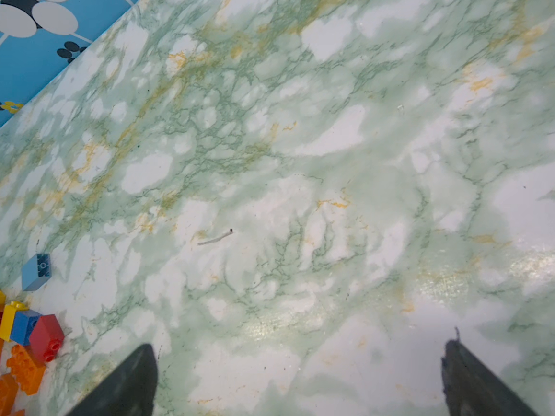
> Is the gripper going to be short of the blue brick at (38, 271) even after moving 10 cm in the direction it points? True or false?
True.
> Should the end effector go left or right so it's aligned with the blue brick at (38, 271)?
Left.
